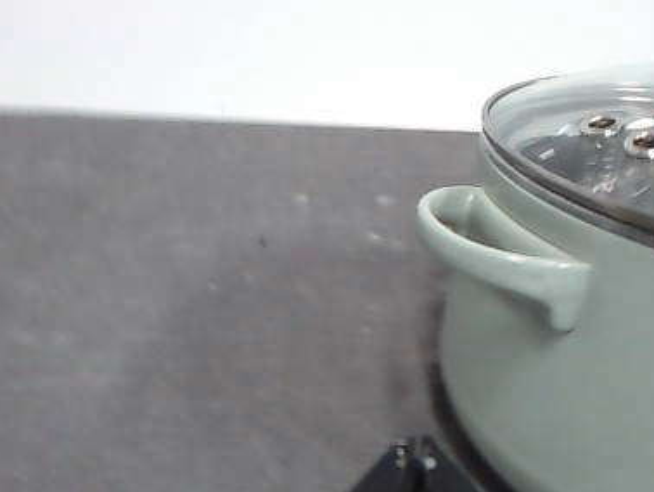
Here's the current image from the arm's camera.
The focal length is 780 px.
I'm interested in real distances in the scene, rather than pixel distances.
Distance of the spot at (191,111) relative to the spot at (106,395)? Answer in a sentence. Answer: The vector from the spot at (106,395) to the spot at (191,111) has a length of 46.6 cm.
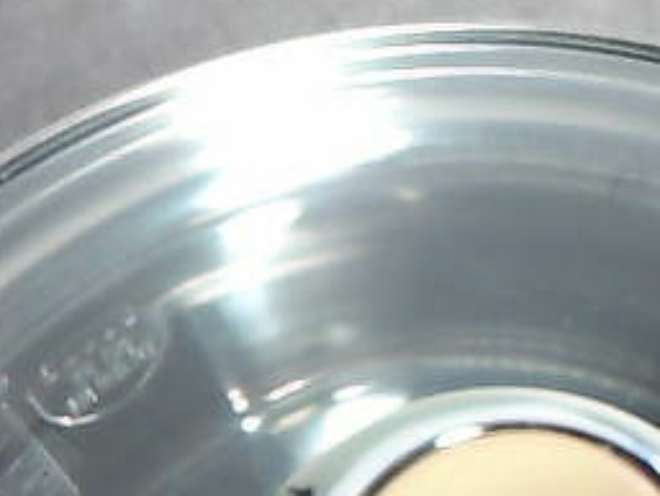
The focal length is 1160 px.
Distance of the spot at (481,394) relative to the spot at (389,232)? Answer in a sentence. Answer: The vector from the spot at (389,232) to the spot at (481,394) has a length of 10.7 cm.
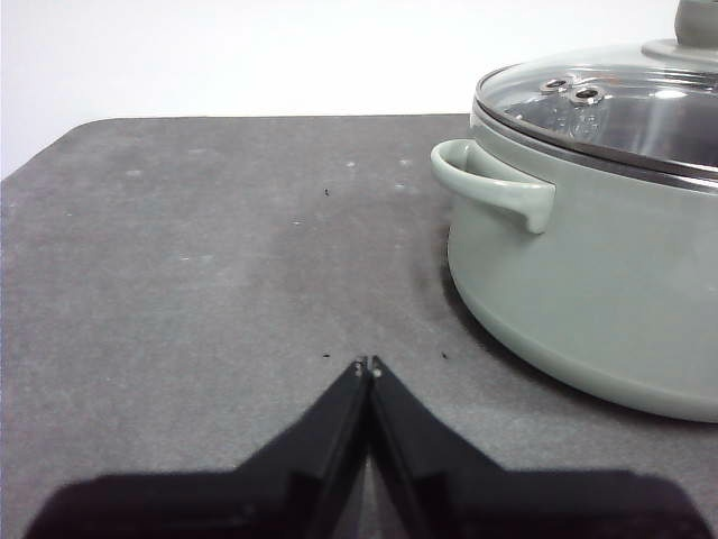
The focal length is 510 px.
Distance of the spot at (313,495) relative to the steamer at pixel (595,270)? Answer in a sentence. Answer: The vector from the steamer at pixel (595,270) to the spot at (313,495) has a length of 19.4 cm.
